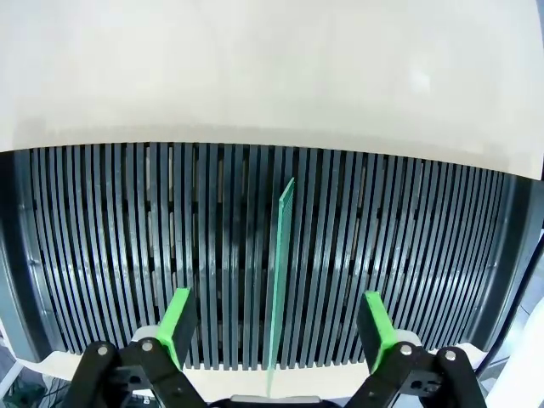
<question>What depth would a depth sensor at the camera report for the surface at x=400, y=236? [mm]</question>
<answer>The range from the camera to the surface at x=400, y=236 is 214 millimeters.</answer>
<question>Please estimate how far the surface at x=100, y=110 lies from the surface at x=400, y=236. [mm]</question>
<answer>In the real scene, the surface at x=100, y=110 and the surface at x=400, y=236 are separated by 242 millimeters, point to point.</answer>
<question>How far is the surface at x=100, y=110 from me, looking through this camera? [mm]</question>
<answer>The distance between the lens and the surface at x=100, y=110 is 189 millimeters.</answer>
<question>the depth at the surface at x=193, y=224? [mm]</question>
<answer>The camera depth at the surface at x=193, y=224 is 198 millimeters.</answer>
<question>does the surface at x=274, y=53 sit further than 300 millimeters away from the lens
Yes or no?</question>
<answer>No</answer>
<question>What's the depth to the surface at x=72, y=254? [mm]</question>
<answer>Relative to the camera, the surface at x=72, y=254 sits at a depth of 191 millimeters.</answer>
<question>What is the direct line distance between the surface at x=72, y=254 and the surface at x=335, y=87? [mm]</question>
<answer>The surface at x=72, y=254 and the surface at x=335, y=87 sit about 230 millimeters from each other.</answer>
<question>Could you estimate how far the surface at x=335, y=87 is from the camera? [mm]</question>
<answer>From the viewpoint of this photo, the surface at x=335, y=87 is 205 millimeters away.</answer>
